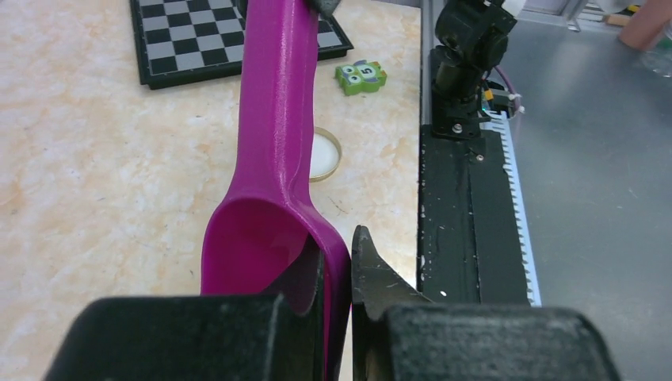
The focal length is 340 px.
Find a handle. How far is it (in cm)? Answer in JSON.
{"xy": [280, 33], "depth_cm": 11.9}
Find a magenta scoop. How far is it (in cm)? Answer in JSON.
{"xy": [265, 221], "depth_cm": 12.9}
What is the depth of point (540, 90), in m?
0.56
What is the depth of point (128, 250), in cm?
35.4
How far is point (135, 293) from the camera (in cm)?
33.0
